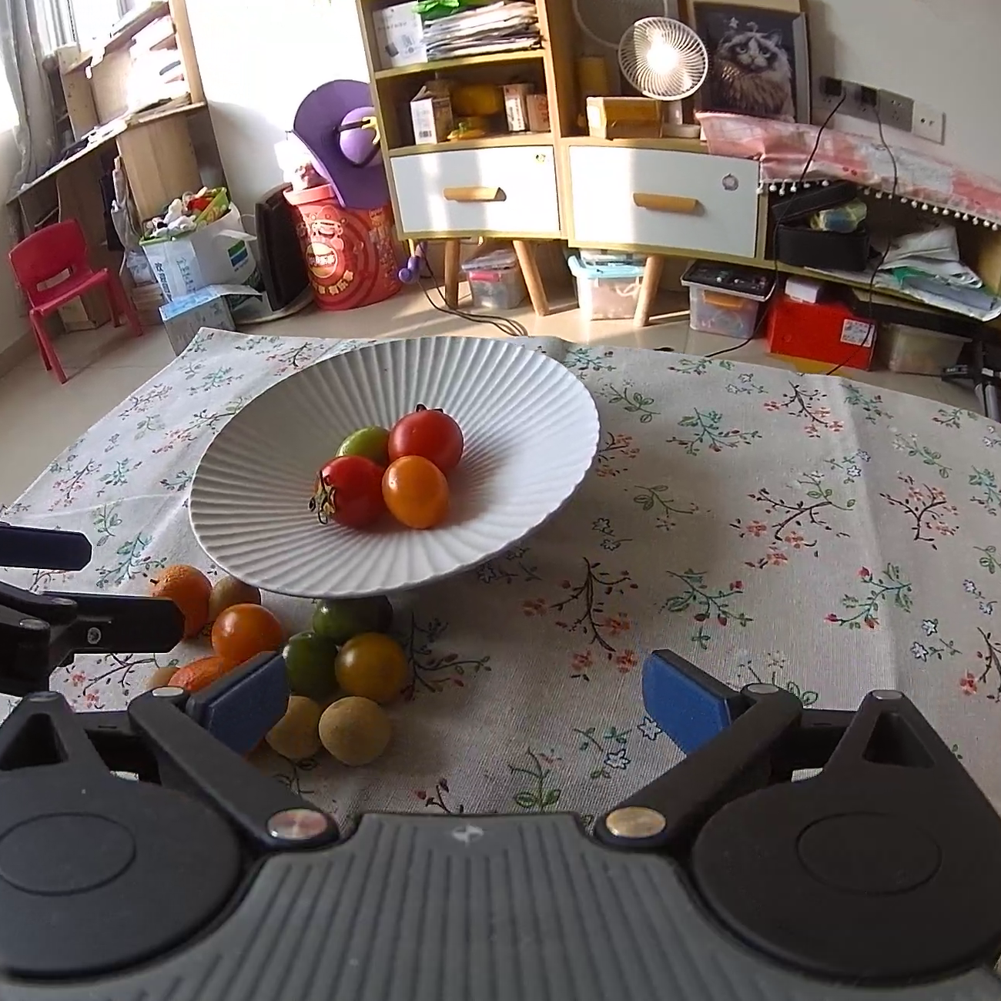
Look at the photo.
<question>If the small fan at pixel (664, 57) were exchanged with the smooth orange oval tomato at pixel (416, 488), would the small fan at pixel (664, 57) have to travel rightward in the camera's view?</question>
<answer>no</answer>
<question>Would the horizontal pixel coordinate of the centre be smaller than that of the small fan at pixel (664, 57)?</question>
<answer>yes</answer>
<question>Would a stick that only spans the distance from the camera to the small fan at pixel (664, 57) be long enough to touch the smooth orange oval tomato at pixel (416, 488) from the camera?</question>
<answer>yes</answer>
